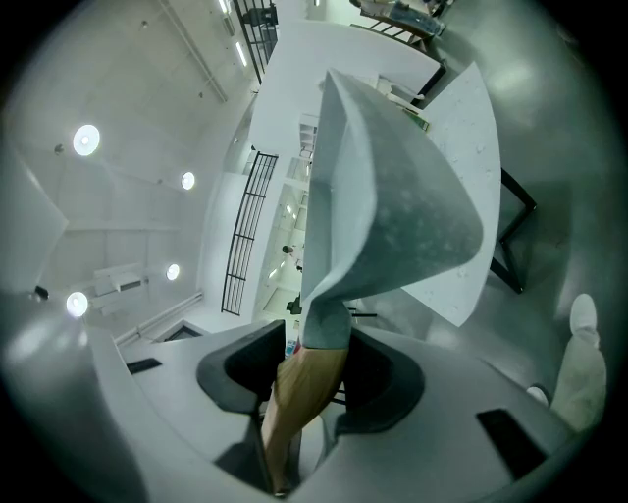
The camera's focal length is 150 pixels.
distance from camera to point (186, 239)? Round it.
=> Approx. 396 centimeters.
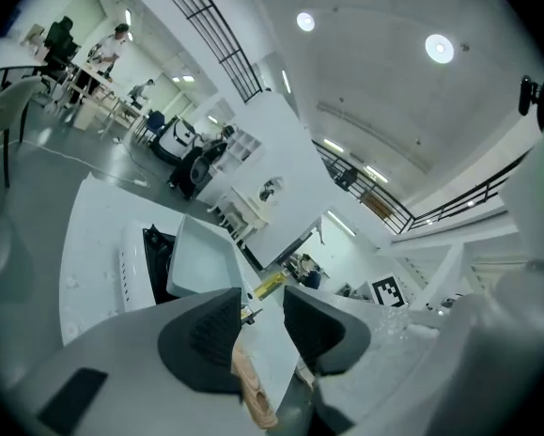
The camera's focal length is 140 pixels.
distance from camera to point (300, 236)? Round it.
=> Approx. 252 centimeters.
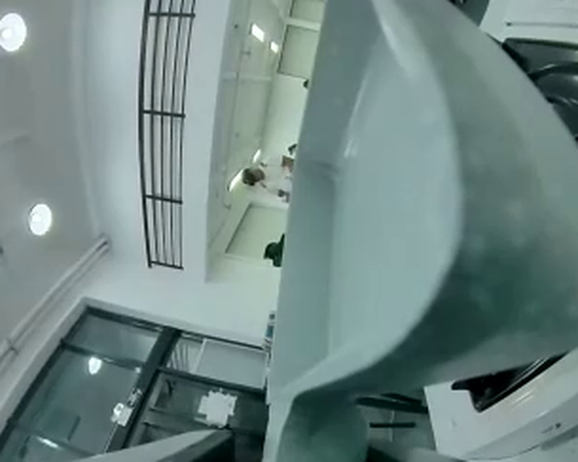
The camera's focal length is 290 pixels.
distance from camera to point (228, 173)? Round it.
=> Approx. 531 centimeters.
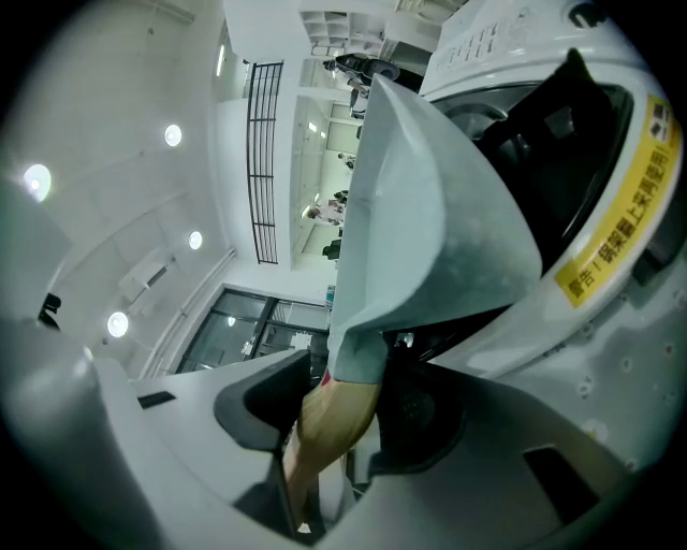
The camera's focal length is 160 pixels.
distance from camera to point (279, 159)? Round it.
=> Approx. 328 centimeters.
